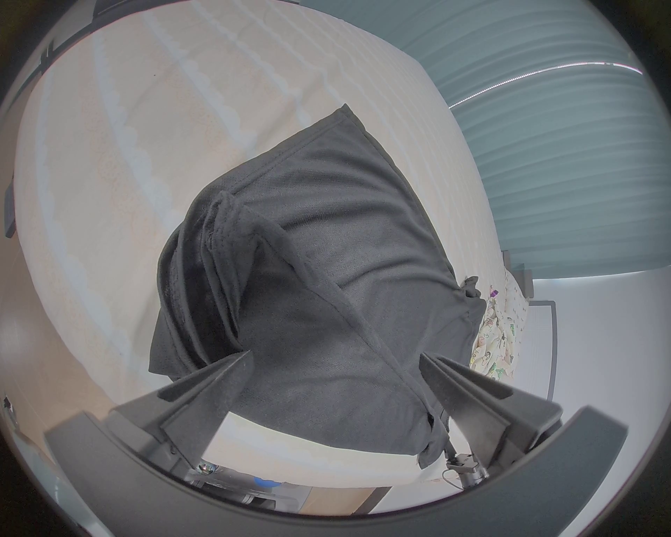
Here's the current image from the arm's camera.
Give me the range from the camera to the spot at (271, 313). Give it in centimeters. Its depth is about 12.0 cm.
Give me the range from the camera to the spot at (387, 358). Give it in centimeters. Its depth is about 18.7 cm.
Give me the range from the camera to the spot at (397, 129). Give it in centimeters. Its depth is about 26.1 cm.
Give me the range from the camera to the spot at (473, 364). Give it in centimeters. Its depth is about 43.1 cm.
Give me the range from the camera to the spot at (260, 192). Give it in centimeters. Its depth is about 12.3 cm.
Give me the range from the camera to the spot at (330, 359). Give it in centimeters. Its depth is about 14.3 cm.
